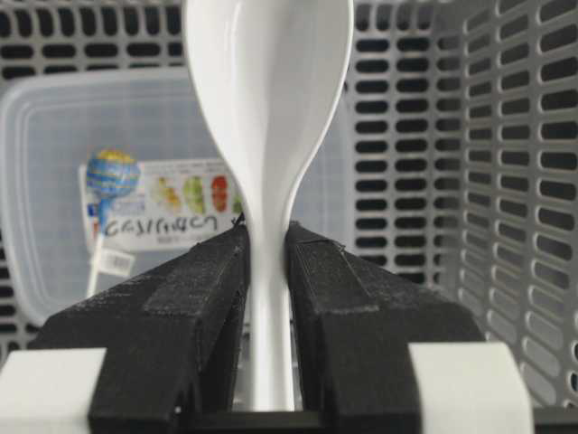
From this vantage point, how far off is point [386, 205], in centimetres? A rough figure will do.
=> Maybe 44 centimetres.
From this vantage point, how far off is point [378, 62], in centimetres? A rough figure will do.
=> Maybe 42 centimetres.
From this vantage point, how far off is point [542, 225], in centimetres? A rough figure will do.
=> Maybe 33 centimetres.
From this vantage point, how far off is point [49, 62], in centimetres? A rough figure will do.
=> Maybe 40 centimetres.
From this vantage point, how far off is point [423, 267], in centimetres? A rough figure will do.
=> Maybe 44 centimetres.
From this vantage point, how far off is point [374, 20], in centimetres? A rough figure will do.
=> Maybe 41 centimetres.
